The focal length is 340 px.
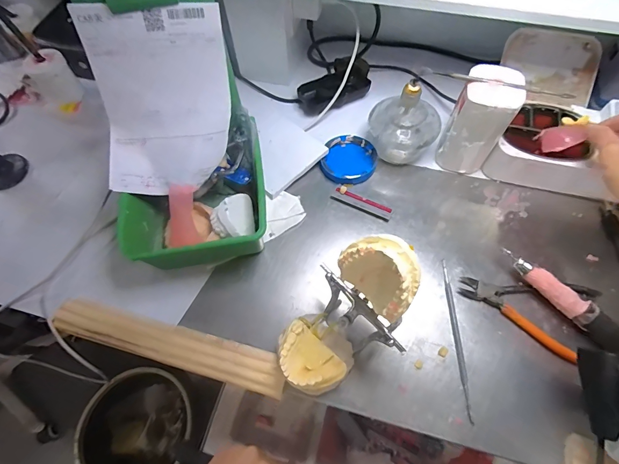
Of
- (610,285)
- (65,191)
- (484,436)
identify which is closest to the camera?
(484,436)

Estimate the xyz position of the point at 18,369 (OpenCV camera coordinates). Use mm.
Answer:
(-893, 421, 1046)

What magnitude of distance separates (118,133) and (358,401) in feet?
1.339

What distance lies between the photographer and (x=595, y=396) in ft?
0.956

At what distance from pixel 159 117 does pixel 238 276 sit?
0.214 metres

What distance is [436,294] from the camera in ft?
1.316

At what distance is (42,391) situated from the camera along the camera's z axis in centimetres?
101.2

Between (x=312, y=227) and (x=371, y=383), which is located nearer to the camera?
(x=371, y=383)

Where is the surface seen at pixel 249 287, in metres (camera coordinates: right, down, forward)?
(-0.072, 0.067, 0.413)

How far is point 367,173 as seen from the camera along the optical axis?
46.7 cm

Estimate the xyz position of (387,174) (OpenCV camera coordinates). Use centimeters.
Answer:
(11.0, -8.1, 48.2)

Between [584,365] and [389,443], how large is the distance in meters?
0.258

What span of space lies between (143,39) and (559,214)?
0.535 metres

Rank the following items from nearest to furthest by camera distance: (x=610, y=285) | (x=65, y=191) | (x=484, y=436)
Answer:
(x=484, y=436), (x=610, y=285), (x=65, y=191)

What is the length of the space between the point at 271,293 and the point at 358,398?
0.149 meters

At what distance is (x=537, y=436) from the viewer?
0.334 meters

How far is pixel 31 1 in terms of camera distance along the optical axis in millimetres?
542

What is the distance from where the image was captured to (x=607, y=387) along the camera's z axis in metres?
0.287

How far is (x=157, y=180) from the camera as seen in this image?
0.420m

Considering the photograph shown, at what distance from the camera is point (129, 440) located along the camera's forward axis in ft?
2.880

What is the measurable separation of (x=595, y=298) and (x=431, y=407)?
0.229m

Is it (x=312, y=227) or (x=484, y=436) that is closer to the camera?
(x=484, y=436)

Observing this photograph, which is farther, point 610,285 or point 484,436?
point 610,285
